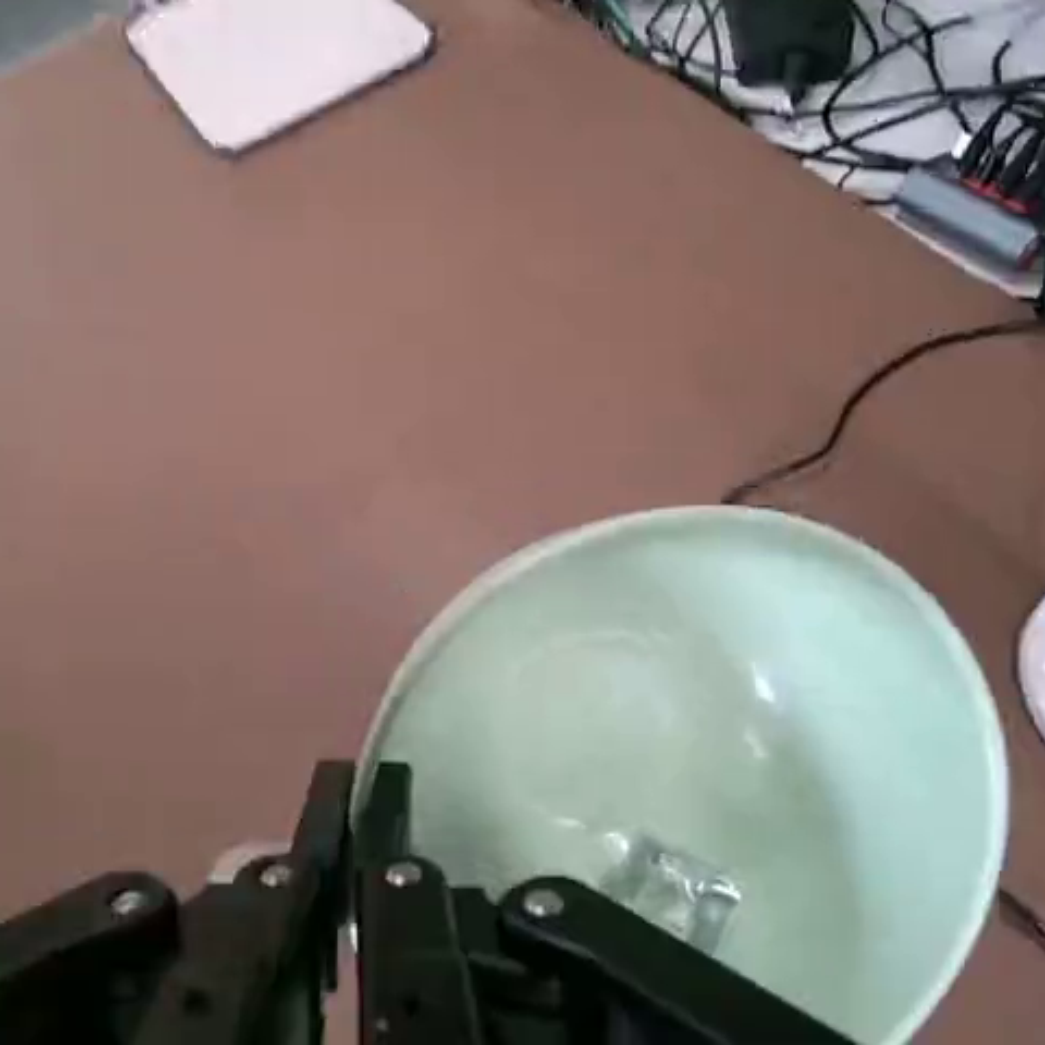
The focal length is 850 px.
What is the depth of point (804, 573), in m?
0.16
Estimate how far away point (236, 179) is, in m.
0.74
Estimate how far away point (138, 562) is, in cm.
54.7
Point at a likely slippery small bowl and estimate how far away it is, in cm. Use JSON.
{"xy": [723, 684], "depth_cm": 18.1}
